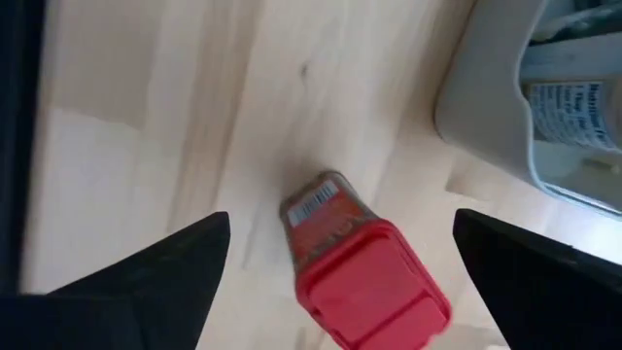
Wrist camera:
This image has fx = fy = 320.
Distance from the fingertips to the small red boxy container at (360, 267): 0.021 m.
